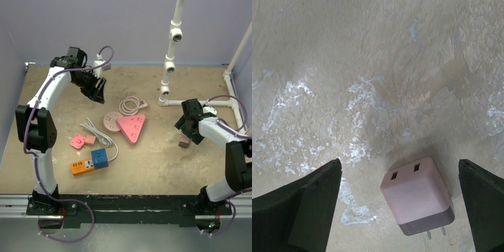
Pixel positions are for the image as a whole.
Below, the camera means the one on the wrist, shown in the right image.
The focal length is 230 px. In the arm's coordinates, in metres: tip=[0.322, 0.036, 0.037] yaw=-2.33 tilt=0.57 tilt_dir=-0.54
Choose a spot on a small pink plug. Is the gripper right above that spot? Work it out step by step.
Small pink plug: at (416, 195)
Where the gripper would land: (405, 155)
Gap right in the picture ≈ 0.011 m
Gap up in the picture ≈ -0.019 m
Picture right, in the arm's axes = (cos(yaw), sin(yaw)) = (cos(-2.33), sin(-2.33)) = (-0.688, -0.725)
Picture up, in the arm's axes = (-sin(yaw), cos(yaw)) = (0.725, -0.688)
Move = gap right × picture right + gap up × picture up = 0.011 × (-0.688, -0.725) + (-0.019) × (0.725, -0.688) = (-0.021, 0.005) m
Target = tip + move = (0.322, 0.036) + (-0.021, 0.005) = (0.301, 0.041) m
Distance to move = √((-0.021)² + 0.005²) = 0.022 m
Lined up (within 0.02 m)? 0.022 ≥ 0.02, so no
